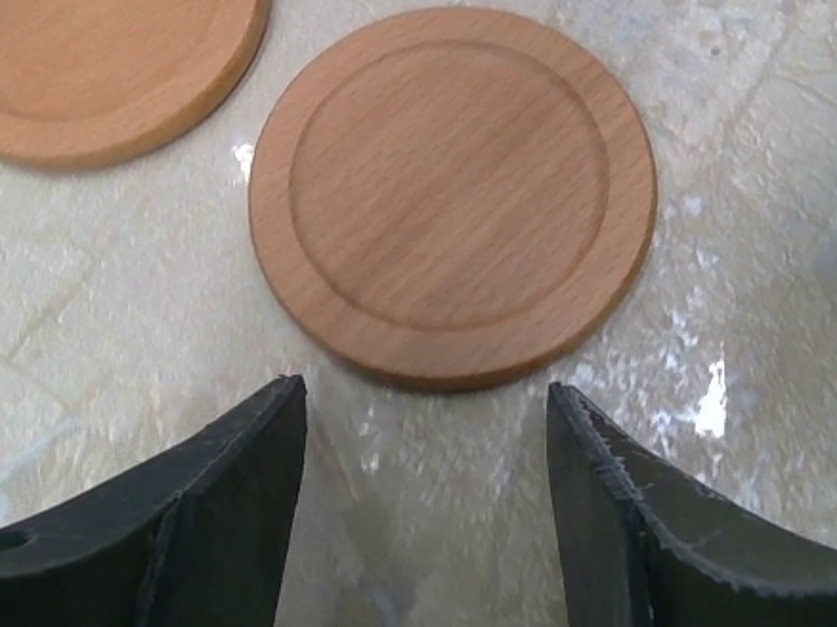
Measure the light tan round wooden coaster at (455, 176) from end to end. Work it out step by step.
Real span: about 8.9 cm
Endpoints: (311, 336), (591, 56)
Span in the image = sqrt((591 - 311)^2 + (336 - 56)^2) = 396 px
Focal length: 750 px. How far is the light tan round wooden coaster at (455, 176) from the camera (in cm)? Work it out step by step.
Distance from the camera = focal length * real span / span in the image = 750 * 8.9 / 396 = 16.9 cm
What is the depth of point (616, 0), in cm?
18.3
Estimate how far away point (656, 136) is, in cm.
17.1
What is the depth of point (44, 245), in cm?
17.2
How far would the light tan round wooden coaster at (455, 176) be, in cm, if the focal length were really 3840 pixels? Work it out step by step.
Distance from the camera = focal length * real span / span in the image = 3840 * 8.9 / 396 = 86.3 cm
